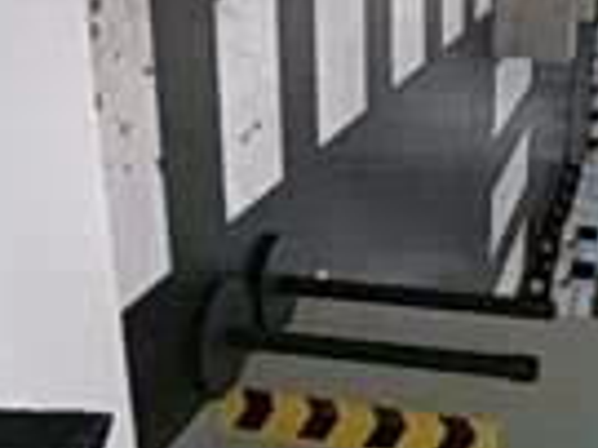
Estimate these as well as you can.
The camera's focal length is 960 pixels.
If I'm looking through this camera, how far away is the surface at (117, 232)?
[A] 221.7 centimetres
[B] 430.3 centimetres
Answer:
[A]
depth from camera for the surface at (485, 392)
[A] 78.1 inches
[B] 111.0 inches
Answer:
[B]
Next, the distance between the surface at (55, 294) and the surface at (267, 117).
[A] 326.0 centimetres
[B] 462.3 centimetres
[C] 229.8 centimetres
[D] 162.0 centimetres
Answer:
[C]
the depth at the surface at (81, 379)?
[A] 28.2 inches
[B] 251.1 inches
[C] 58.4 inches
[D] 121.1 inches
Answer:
[A]
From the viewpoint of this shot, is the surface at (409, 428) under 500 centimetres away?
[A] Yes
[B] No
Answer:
[A]
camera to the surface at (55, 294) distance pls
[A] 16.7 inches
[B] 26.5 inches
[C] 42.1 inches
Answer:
[B]
